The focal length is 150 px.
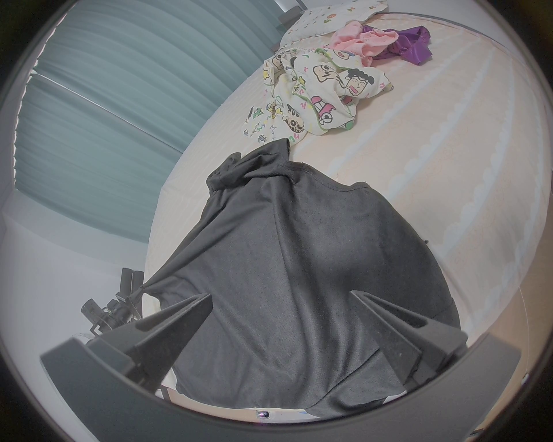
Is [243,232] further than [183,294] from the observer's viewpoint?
No

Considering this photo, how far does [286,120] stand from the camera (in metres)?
0.229

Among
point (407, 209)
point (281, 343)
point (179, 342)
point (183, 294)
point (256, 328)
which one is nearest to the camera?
point (179, 342)

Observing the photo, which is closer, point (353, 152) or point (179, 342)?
point (179, 342)

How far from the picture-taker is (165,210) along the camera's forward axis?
2.329 ft

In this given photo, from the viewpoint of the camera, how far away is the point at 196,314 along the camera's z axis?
0.072m

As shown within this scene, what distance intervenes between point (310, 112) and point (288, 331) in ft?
0.941

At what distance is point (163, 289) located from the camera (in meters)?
0.352

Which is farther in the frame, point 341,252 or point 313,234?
point 313,234

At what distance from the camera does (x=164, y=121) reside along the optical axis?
1021 millimetres

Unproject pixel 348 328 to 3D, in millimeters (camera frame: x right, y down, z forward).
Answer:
(66, 97, 110)

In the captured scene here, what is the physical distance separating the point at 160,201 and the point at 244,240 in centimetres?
113.9

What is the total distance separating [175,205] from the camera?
0.587m

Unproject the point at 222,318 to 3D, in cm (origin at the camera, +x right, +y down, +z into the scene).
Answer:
(-8.5, 15.5, 20.4)

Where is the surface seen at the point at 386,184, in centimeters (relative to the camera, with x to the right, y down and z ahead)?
(12.0, -4.1, 13.7)

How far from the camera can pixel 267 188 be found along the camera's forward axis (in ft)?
0.735

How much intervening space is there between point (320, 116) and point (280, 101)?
4.49 inches

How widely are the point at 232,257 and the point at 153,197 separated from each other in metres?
1.971

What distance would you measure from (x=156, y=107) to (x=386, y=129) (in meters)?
1.684

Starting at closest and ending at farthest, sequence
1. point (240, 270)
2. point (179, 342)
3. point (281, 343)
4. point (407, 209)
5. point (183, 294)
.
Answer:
point (179, 342) → point (407, 209) → point (281, 343) → point (240, 270) → point (183, 294)

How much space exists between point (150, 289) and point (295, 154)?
55.3 cm

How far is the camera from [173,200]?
2.142ft

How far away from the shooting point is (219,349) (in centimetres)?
18.7
